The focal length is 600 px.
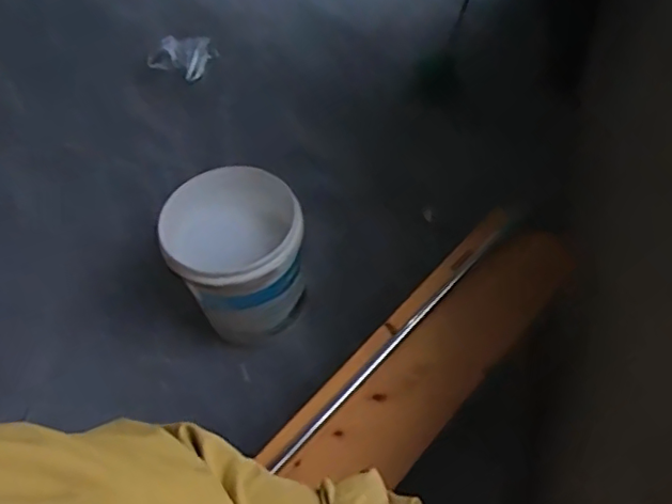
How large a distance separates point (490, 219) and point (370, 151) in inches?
27.25

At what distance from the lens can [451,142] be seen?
5.786 feet

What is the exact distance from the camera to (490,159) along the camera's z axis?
5.567ft

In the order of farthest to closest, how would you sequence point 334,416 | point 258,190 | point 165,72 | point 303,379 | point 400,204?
point 165,72
point 400,204
point 303,379
point 258,190
point 334,416

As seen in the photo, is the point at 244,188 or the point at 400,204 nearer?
the point at 244,188

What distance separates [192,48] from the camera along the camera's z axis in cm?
218.5

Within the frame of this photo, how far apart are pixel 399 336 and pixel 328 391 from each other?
0.509 ft

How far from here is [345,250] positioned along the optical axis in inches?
67.56

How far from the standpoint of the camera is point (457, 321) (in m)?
1.084

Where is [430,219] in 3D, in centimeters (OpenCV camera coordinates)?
(27.0, -9.3, 171.7)

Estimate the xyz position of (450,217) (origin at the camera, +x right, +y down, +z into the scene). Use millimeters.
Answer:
(325, -99, 1695)

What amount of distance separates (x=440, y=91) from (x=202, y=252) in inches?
37.86

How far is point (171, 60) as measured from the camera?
7.256ft

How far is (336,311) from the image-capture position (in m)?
1.618

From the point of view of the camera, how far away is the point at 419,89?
73.16 inches

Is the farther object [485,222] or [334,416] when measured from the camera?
[485,222]

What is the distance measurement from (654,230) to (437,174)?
681mm

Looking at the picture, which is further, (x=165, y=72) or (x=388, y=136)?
(x=165, y=72)

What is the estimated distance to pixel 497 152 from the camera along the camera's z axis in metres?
1.694

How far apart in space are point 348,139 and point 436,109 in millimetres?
286

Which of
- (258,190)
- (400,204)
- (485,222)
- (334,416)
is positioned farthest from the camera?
(400,204)

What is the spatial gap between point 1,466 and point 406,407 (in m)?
0.831

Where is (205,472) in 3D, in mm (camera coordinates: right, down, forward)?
(-74, 126, 349)
